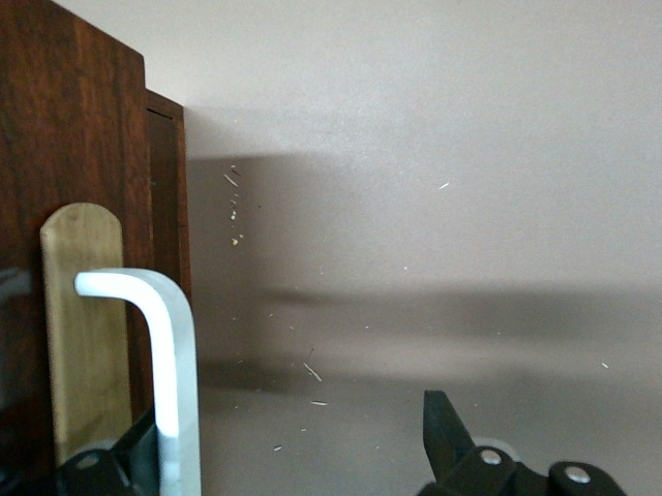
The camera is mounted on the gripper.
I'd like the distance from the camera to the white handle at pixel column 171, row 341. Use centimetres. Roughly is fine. 12 centimetres
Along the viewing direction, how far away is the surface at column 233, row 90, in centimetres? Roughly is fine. 27 centimetres
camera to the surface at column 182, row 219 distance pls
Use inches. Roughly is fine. 11 inches
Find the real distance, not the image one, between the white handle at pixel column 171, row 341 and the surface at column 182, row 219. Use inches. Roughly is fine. 7 inches
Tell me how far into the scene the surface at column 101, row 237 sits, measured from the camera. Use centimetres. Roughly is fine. 14 centimetres
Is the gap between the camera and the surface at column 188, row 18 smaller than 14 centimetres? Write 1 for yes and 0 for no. 0
